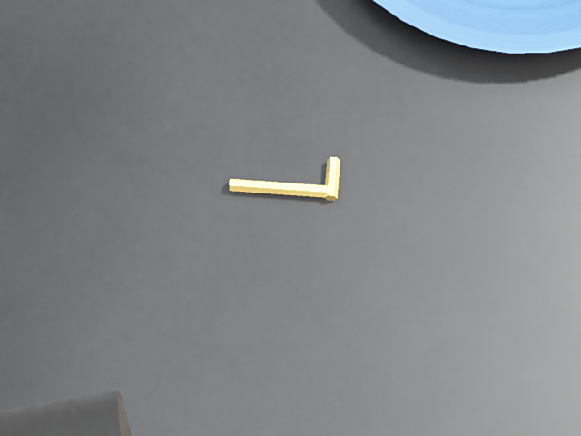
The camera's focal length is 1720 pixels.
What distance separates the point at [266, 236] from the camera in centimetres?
About 82.3 centimetres
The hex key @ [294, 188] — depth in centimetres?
About 82.7 centimetres
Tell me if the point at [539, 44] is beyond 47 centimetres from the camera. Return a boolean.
True
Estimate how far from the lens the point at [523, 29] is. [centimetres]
About 85.2 centimetres
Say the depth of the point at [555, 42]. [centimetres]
About 84.5 centimetres
